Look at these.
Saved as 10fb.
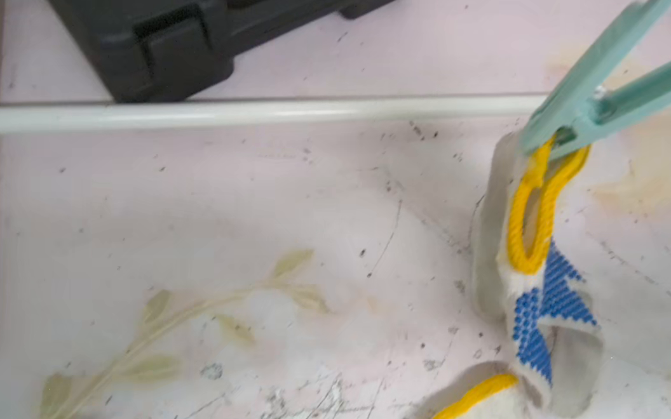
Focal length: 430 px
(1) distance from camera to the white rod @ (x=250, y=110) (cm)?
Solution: approximately 26.6 cm
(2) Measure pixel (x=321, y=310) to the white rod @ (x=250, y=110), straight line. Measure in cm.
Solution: approximately 11.8 cm
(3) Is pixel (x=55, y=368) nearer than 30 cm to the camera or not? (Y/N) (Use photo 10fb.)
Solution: Y
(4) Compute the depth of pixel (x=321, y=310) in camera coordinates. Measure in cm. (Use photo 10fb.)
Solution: approximately 25.0 cm
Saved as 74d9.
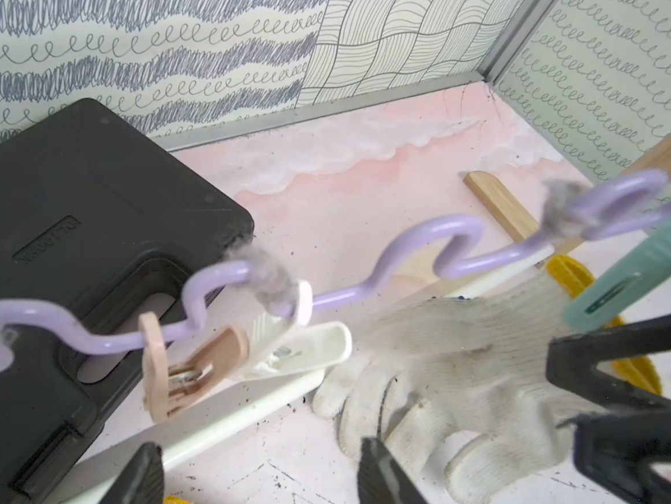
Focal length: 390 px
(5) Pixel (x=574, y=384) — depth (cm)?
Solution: approximately 16.9 cm
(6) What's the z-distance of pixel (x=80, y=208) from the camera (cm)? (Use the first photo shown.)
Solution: approximately 25.6 cm
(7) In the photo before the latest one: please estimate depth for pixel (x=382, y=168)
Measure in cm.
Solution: approximately 29.1 cm
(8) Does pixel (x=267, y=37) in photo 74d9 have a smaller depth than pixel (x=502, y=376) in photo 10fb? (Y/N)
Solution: N
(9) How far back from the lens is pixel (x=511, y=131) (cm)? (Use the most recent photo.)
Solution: approximately 60.6 cm
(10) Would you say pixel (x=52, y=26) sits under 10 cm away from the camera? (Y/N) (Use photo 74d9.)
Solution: N
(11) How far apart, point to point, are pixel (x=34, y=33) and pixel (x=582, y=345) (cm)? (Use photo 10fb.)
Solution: approximately 37.4 cm
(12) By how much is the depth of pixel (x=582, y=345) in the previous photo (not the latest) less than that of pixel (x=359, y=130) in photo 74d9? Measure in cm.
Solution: 26.0 cm
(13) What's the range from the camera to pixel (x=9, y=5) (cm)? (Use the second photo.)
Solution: approximately 23.0 cm
